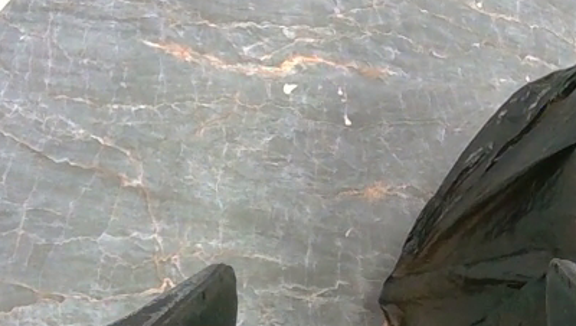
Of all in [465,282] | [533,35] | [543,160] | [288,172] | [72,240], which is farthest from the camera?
[533,35]

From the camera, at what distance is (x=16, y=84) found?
0.413 metres

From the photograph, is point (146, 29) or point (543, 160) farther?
point (146, 29)

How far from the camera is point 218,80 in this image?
446 mm

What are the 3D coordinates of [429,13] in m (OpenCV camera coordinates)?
(0.121, -0.125, 0.519)

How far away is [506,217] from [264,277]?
211 mm

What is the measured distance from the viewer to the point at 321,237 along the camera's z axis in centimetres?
41.3

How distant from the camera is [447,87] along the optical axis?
0.491 m

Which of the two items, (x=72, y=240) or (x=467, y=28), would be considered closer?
(x=72, y=240)

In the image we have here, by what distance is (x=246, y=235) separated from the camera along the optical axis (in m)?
0.402

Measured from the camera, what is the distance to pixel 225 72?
449mm

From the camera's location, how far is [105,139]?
0.410 meters

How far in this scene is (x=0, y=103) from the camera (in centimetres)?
40.6

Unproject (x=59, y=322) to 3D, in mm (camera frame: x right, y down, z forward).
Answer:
(-122, 87, 359)

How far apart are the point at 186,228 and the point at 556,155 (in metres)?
0.255

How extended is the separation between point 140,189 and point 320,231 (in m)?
0.115

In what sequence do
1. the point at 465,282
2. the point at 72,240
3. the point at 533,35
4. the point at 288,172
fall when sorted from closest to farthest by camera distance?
the point at 465,282 → the point at 72,240 → the point at 288,172 → the point at 533,35

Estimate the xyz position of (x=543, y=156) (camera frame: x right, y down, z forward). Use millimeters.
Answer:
(86, -2, 198)

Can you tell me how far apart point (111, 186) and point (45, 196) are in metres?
0.036

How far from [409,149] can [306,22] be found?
0.411 ft

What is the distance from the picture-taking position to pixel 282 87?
455mm

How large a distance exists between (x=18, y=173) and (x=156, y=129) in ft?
0.270

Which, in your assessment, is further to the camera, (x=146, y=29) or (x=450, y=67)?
(x=450, y=67)
